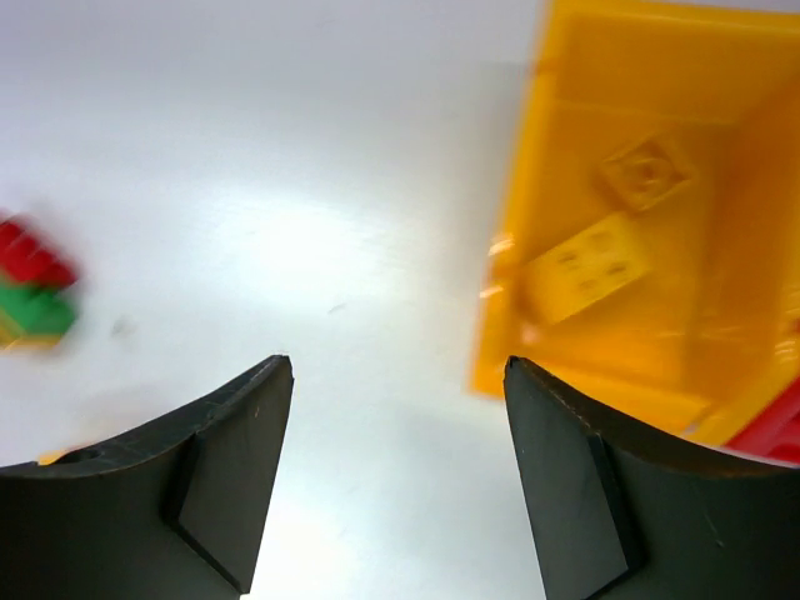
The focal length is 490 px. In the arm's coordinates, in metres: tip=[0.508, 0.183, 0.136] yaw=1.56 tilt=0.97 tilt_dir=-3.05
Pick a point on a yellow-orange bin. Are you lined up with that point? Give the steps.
Yellow-orange bin: at (645, 253)
Spot straight below the gripper: (432, 360)
Error right in the picture ≈ 0.104 m
Error up in the picture ≈ 0.051 m
Picture right, in the arm's axes = (cos(yaw), sin(yaw)) = (cos(1.56), sin(1.56)) = (0.011, 1.000)
Picture up, in the arm's axes = (-sin(yaw), cos(yaw)) = (-1.000, 0.011)
Move = error right · picture right + error up · picture up = 0.104 · (0.011, 1.000) + 0.051 · (-1.000, 0.011) = (-0.050, 0.105) m
Goal = tip + move = (0.508, 0.183) + (-0.050, 0.105) = (0.458, 0.288) m
Length of the move = √((-0.050)² + 0.105²) = 0.116 m
Lined up (within 0.02 m)? 0.116 ≥ 0.02, so no
